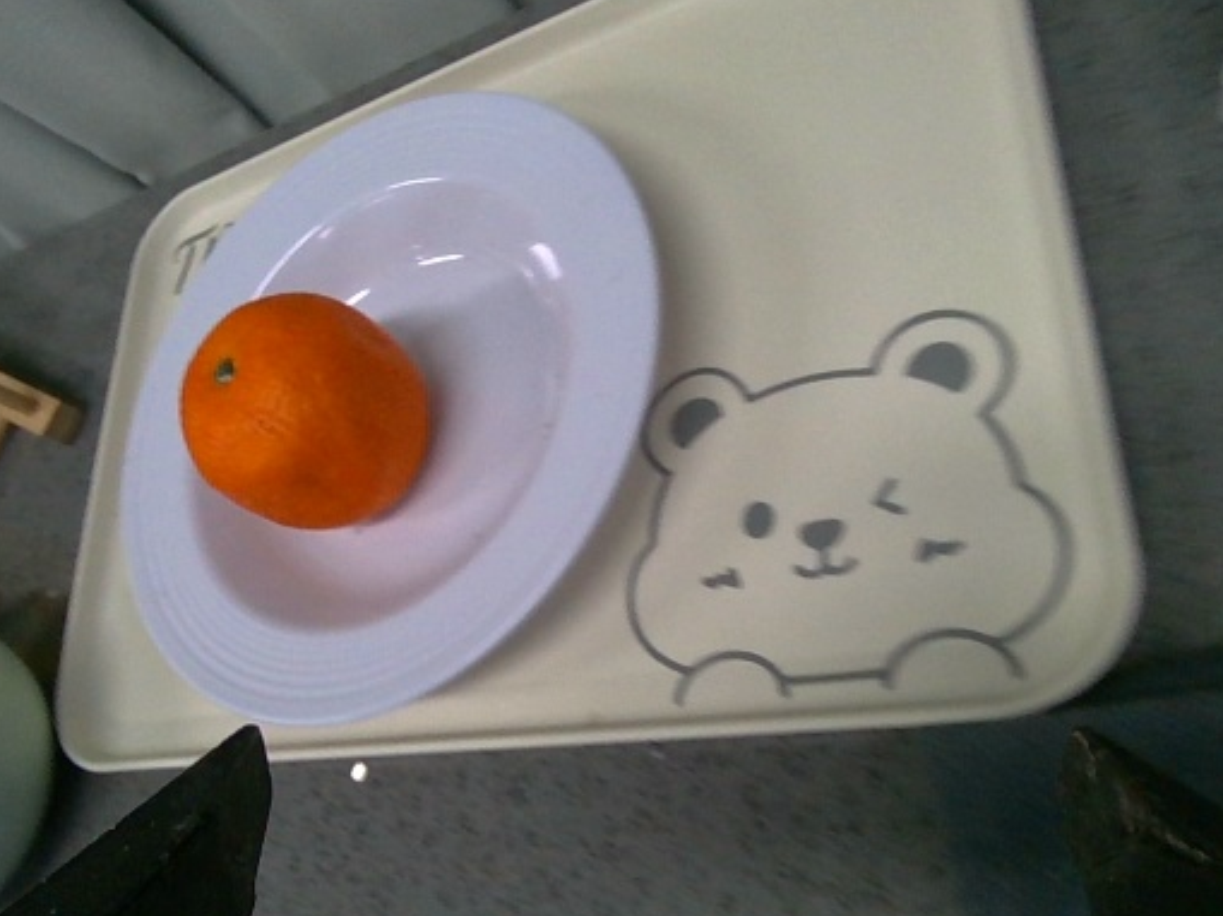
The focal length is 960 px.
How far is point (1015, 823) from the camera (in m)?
0.210
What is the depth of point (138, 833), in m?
0.081
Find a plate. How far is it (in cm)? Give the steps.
Position in the image: (563, 308)
Opposite edges: (239, 713), (542, 106)
Span in pixels = sqrt((542 - 239)**2 + (713 - 106)**2) = 678 px
Actual span ~ 22.4 cm
Distance = focal length * actual span / span in pixels = 960 * 22.4 / 678 = 31.7 cm
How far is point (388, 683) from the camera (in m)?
0.285
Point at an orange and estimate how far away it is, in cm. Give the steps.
Position in the image: (306, 409)
Opposite edges: (181, 411), (431, 411)
Span in pixels = 431 - 181 = 250 px
Actual span ~ 7.8 cm
Distance = focal length * actual span / span in pixels = 960 * 7.8 / 250 = 30.0 cm
